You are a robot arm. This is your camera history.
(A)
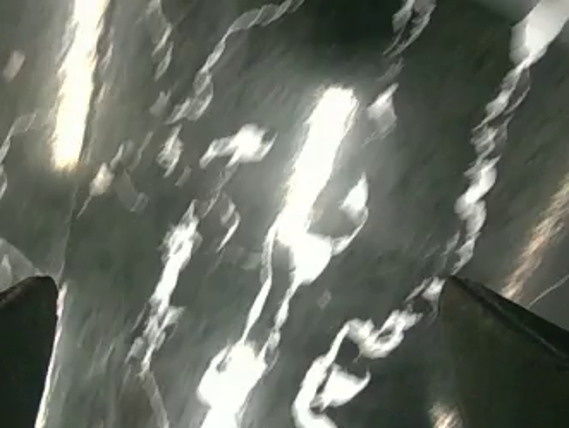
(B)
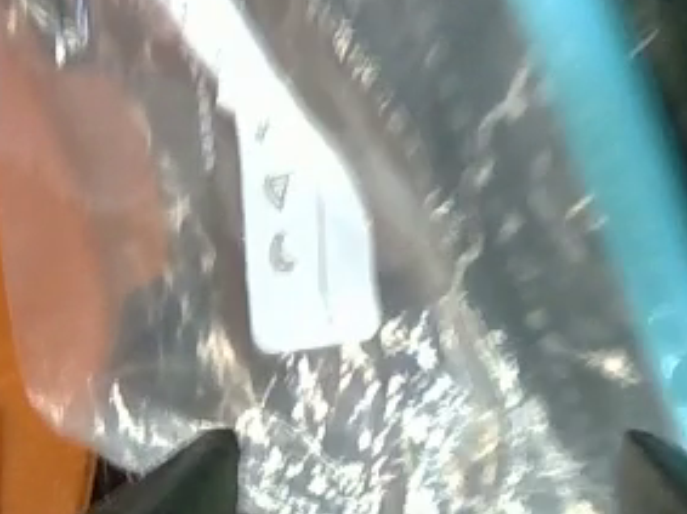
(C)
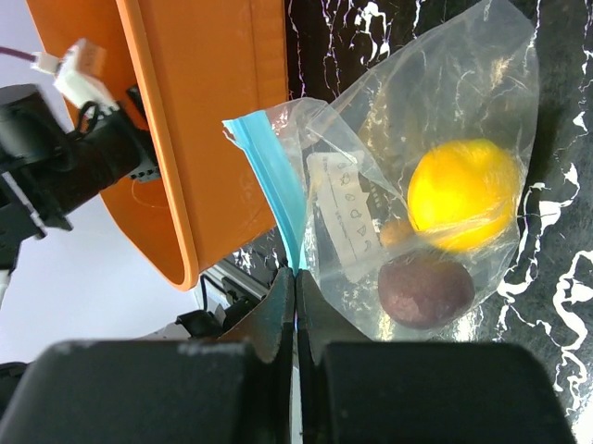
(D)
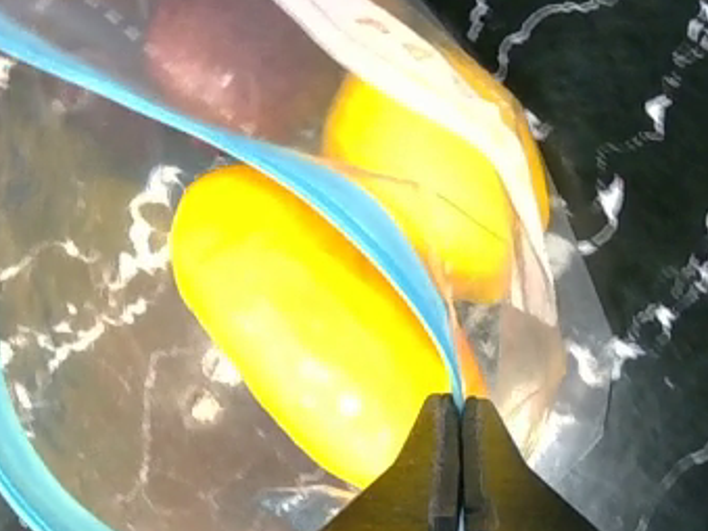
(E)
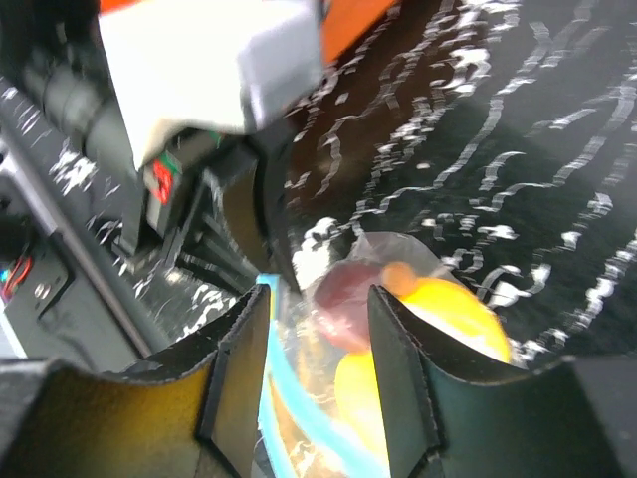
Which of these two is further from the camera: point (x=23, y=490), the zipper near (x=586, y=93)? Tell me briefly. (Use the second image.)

Point (x=23, y=490), by depth.

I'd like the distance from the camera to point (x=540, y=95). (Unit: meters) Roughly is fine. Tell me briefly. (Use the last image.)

0.31m or so.

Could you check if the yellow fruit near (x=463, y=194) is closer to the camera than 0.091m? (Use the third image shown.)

No

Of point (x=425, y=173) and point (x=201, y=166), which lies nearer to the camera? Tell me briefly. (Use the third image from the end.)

Point (x=425, y=173) is the nearer one.

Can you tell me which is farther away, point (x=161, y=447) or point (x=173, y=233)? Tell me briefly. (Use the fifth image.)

Point (x=173, y=233) is farther.

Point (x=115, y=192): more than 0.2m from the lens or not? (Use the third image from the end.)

Yes

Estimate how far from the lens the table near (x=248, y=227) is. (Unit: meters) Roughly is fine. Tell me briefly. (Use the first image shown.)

About 0.24m.

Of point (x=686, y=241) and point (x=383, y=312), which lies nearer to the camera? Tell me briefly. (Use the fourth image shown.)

The closer one is point (x=383, y=312).

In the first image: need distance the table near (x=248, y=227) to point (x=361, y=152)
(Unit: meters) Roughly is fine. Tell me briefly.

Roughly 0.05m in a straight line.

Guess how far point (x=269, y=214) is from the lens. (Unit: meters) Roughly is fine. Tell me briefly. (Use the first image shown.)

Maybe 0.24m.

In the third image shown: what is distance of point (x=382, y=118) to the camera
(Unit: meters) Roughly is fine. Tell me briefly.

Roughly 0.29m.

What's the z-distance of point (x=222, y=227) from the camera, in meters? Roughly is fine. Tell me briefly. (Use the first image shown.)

Roughly 0.24m.

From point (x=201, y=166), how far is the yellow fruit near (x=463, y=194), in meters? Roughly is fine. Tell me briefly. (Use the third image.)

Somewhere around 0.21m.

